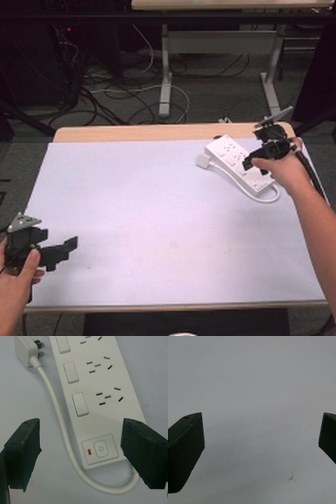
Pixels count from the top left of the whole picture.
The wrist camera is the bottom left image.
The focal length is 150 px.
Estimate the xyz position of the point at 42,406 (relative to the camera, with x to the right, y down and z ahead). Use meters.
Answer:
(-0.059, -0.019, 0.211)

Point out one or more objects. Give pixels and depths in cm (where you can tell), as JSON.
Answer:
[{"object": "power button", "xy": [100, 448], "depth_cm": 17.7}, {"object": "cable", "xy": [59, 416]}, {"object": "white plug", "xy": [26, 349], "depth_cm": 18.6}, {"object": "strip", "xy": [97, 388], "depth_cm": 19.2}]

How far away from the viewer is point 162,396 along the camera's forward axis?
0.219 metres

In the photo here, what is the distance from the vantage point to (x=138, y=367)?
0.226 metres

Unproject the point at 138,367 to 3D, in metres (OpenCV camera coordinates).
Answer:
(0.077, -0.075, 0.226)

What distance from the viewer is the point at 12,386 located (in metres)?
0.215

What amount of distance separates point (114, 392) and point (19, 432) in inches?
5.53

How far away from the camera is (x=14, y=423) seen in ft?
0.672

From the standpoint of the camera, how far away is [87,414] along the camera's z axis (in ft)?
0.607

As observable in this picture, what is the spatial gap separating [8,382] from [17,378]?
0.046ft

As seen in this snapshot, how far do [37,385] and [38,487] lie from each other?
0.462 feet

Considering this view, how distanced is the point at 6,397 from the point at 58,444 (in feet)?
0.335

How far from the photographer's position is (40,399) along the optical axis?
213 mm

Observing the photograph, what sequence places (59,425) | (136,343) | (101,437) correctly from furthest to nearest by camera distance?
(136,343) → (59,425) → (101,437)

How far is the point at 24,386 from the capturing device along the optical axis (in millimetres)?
215

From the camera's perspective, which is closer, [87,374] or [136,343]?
[87,374]

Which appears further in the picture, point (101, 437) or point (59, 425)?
point (59, 425)

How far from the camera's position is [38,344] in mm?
214
